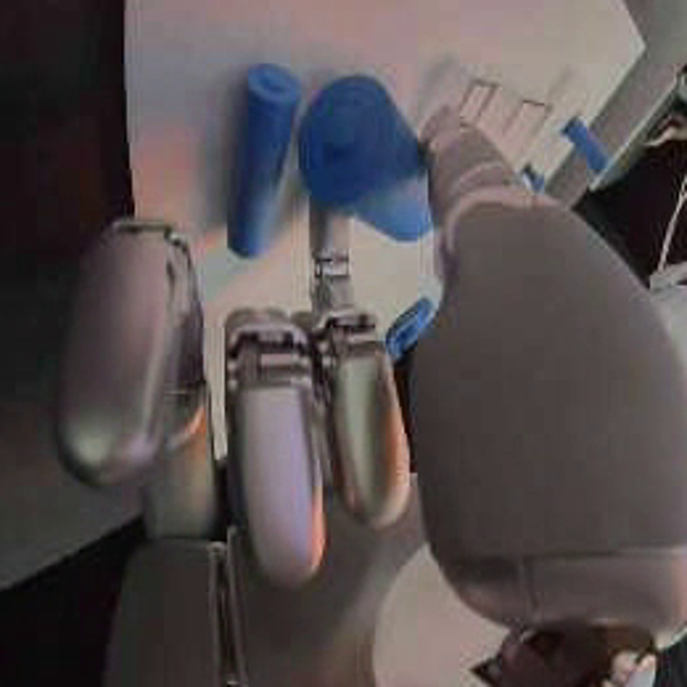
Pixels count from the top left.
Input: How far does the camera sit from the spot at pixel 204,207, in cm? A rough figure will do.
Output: About 11cm.
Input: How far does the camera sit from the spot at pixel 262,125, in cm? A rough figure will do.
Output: About 8cm.
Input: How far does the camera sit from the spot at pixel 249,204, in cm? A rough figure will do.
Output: About 10cm.
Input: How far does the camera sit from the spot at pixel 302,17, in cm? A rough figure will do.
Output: About 8cm.
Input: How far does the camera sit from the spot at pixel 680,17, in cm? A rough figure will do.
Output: About 20cm.
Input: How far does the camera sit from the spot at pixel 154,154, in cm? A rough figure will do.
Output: About 8cm.
